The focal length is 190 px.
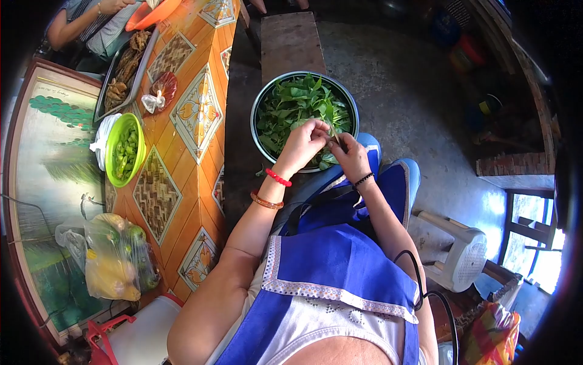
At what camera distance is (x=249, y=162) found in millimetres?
1077

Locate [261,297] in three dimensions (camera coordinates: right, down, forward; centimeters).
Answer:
(-2.4, 11.4, 16.8)

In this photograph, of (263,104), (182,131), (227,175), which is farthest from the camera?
(227,175)

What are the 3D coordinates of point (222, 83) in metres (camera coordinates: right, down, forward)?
(-0.160, -0.260, 0.401)

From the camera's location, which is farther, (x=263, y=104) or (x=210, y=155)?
(x=263, y=104)

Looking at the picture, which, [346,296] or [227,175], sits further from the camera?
[227,175]

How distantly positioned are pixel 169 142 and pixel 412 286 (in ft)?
1.725

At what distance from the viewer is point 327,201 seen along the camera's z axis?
1.424ft

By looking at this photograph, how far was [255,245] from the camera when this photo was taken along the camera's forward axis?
1.119 ft

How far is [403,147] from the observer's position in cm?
92.2

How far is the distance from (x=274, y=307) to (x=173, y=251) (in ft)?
1.024

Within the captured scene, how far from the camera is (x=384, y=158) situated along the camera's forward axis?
0.940 meters

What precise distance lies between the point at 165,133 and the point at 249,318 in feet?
1.295

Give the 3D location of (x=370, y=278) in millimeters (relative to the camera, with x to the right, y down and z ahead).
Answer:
(109, 117, 199)

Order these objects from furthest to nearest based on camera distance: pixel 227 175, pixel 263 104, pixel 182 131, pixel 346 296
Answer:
pixel 227 175 → pixel 263 104 → pixel 182 131 → pixel 346 296

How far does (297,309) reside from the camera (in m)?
0.165

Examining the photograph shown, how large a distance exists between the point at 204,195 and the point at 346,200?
0.320 metres

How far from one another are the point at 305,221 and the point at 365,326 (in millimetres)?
273

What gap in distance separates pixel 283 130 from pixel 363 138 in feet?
0.770

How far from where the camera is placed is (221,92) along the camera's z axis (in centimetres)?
40.3

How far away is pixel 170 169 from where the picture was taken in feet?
1.130

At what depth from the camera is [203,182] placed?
1.152 feet
